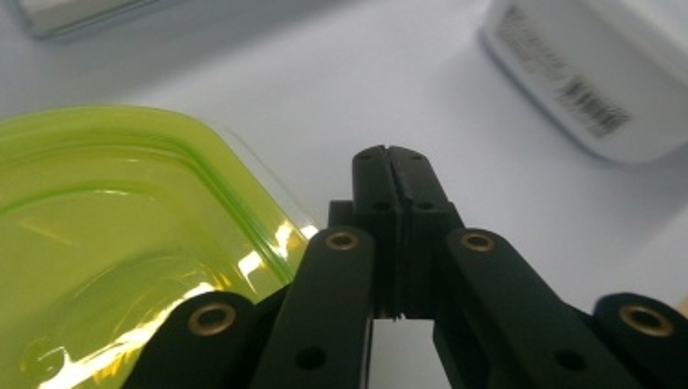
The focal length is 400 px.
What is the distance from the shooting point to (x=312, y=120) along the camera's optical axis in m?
0.173

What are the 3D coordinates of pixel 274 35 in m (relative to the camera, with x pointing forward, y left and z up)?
(0.190, 0.033, 0.075)

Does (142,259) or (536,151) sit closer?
(142,259)

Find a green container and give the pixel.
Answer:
(109, 237)

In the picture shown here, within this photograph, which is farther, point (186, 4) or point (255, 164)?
point (186, 4)

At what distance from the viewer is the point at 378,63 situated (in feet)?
0.619

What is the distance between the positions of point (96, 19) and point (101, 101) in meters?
0.043

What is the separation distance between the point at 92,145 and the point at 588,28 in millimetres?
183

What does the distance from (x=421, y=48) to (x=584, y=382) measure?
17.6cm

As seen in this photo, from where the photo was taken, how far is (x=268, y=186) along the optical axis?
15.8 centimetres

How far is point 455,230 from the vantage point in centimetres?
8.1

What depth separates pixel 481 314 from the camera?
61 mm

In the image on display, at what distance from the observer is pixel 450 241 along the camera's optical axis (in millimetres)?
77

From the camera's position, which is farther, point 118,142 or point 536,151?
point 536,151

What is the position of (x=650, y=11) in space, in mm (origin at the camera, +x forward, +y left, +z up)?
(125, -100, 60)

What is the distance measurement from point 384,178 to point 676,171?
16.8 cm

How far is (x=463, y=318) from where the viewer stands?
6.9 cm

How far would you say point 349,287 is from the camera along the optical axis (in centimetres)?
6.6
